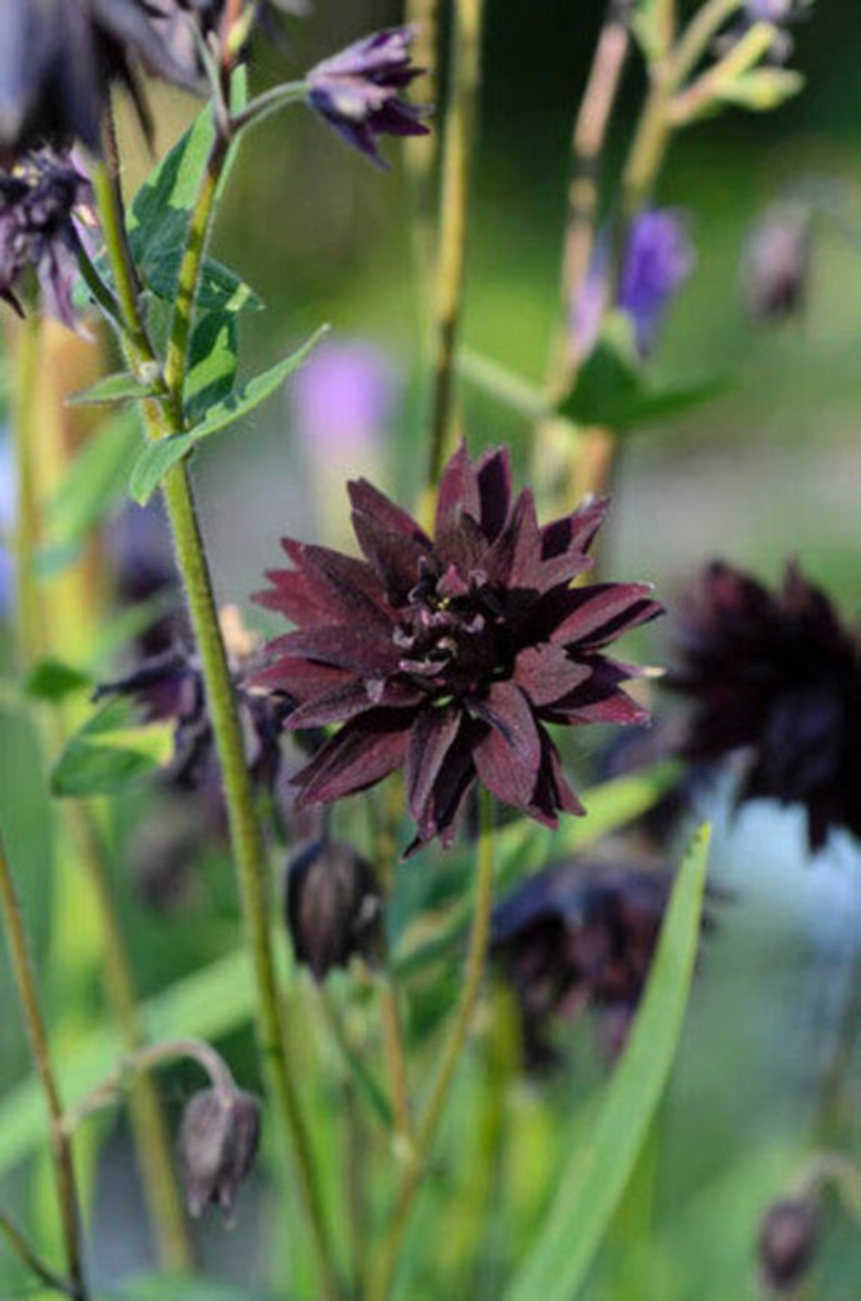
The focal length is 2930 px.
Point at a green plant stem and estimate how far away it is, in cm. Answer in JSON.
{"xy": [133, 1042], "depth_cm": 44.9}
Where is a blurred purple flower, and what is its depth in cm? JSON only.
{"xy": [636, 281], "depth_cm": 47.9}
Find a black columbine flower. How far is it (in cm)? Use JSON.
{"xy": [452, 646], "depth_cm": 34.1}
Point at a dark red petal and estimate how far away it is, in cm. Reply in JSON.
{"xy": [428, 762], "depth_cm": 33.5}
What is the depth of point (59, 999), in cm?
55.7
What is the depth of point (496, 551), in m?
0.340
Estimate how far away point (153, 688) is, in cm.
37.9
